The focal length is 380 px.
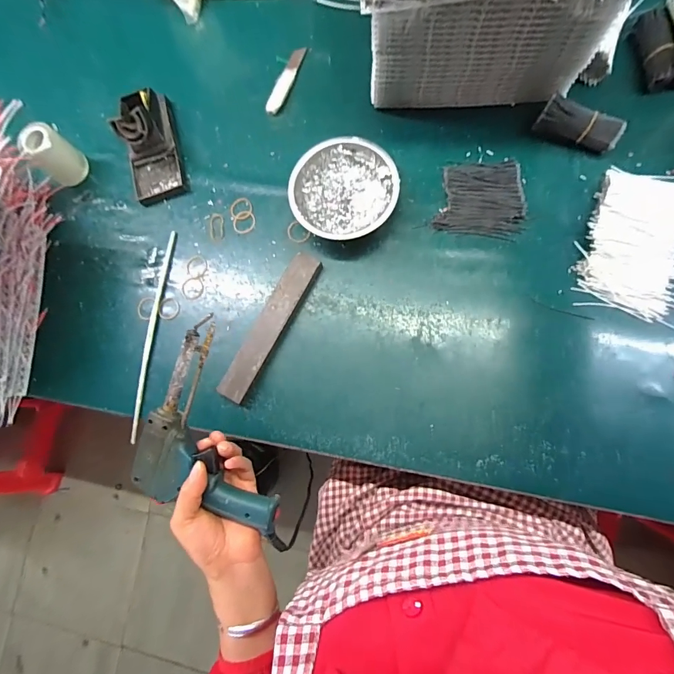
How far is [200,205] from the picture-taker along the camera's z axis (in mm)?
522

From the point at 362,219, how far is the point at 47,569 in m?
1.475

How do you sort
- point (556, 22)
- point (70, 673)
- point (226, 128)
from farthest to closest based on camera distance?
point (70, 673) → point (226, 128) → point (556, 22)

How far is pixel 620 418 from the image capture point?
403 mm

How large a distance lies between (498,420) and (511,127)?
360 millimetres

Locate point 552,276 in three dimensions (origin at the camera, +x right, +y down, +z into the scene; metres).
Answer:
(0.248, -0.068, 0.446)

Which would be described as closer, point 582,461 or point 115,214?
point 582,461

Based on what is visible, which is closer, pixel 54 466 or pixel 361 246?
pixel 361 246

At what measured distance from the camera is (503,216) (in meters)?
0.466

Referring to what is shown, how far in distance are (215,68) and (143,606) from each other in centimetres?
138.7

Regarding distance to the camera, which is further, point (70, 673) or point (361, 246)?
point (70, 673)

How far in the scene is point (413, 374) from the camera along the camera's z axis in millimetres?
442

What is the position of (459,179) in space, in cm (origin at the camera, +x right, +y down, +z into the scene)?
(14.9, -18.8, 47.6)

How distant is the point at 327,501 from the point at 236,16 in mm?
704

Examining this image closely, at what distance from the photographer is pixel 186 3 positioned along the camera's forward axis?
0.570m

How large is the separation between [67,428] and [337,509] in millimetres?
1087

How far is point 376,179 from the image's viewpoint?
1.583ft

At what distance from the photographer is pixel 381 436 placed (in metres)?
0.430

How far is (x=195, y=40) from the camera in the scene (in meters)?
0.592

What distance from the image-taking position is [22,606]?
1.123m

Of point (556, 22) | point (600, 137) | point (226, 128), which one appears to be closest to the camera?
point (556, 22)

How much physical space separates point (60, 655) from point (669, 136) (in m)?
1.846

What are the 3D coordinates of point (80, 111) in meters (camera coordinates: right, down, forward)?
(-0.382, -0.331, 0.579)
